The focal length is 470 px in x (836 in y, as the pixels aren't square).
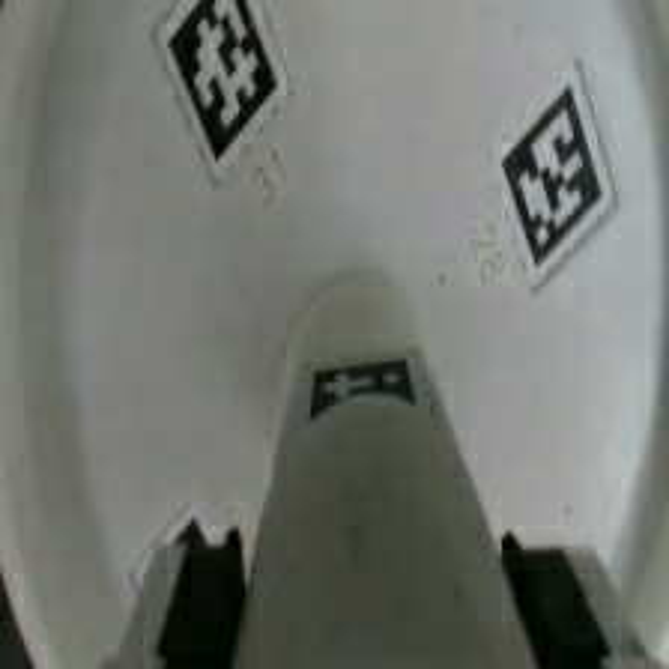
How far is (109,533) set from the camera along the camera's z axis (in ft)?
0.473

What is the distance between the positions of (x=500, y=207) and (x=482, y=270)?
1.1 centimetres

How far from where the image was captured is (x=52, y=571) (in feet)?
0.472

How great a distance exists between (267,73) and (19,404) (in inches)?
3.47

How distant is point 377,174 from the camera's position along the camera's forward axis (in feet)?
0.418

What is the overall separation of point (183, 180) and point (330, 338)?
2.03 inches

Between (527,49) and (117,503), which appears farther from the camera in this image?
(117,503)

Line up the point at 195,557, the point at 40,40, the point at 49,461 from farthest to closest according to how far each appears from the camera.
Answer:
the point at 49,461 > the point at 40,40 > the point at 195,557

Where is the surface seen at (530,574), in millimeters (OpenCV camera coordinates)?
(30, 22, 76)

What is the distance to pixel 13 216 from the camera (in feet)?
0.406

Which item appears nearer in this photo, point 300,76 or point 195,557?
point 195,557

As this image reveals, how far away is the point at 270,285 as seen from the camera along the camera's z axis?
0.434ft

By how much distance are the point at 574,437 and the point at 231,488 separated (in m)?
0.103

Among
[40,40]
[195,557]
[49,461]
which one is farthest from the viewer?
[49,461]

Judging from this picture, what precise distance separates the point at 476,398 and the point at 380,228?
0.133ft

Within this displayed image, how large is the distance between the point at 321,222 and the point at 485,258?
46mm

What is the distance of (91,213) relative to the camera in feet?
0.420

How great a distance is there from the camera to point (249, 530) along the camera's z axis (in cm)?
14.5

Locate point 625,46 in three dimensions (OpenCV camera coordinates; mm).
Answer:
(73, -41, 121)

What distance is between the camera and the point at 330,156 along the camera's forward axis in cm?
12.6

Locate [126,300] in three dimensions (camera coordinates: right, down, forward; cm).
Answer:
(-5.9, -0.5, 13.2)

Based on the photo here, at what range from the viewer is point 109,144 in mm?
125

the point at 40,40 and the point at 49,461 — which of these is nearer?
the point at 40,40
